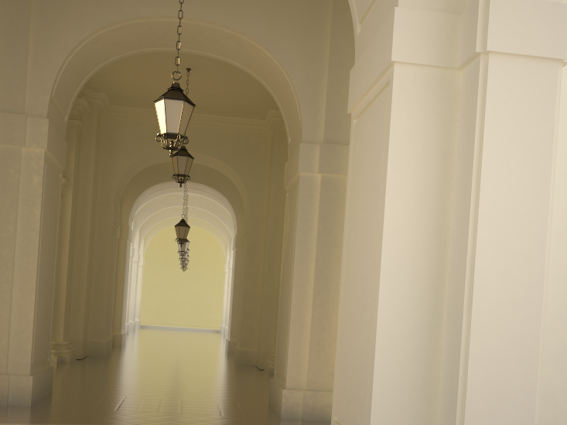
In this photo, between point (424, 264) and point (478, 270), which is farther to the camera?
point (424, 264)

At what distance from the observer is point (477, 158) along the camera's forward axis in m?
5.21

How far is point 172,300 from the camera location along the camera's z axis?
1730 inches

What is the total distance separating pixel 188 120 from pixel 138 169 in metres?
11.4

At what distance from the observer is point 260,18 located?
10.2 meters

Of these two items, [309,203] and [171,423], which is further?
[309,203]

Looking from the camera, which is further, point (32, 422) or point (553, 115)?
point (32, 422)

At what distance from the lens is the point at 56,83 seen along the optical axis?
988cm

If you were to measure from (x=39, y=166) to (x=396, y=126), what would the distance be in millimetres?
5834

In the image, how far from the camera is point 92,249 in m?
17.4

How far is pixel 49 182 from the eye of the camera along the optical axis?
9.95 m

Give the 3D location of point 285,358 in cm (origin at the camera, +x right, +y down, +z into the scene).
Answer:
(4, 214, 982)

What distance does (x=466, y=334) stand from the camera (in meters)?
5.02

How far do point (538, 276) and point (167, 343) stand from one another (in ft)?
71.1

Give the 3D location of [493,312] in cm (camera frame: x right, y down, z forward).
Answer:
(157, 75, 503)

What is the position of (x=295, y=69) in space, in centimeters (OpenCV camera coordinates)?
(17, -204, 1020)

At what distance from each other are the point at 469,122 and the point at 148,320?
40.3 meters

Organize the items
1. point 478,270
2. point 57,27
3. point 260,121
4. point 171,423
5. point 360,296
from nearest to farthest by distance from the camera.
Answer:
point 478,270, point 360,296, point 171,423, point 57,27, point 260,121

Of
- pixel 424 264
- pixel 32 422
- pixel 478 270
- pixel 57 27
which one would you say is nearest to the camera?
pixel 478 270

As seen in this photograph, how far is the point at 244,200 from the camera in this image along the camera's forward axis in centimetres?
1934

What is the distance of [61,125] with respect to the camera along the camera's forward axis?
10.6m

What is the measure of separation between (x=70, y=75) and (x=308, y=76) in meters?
3.50

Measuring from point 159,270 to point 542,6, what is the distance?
40342 millimetres
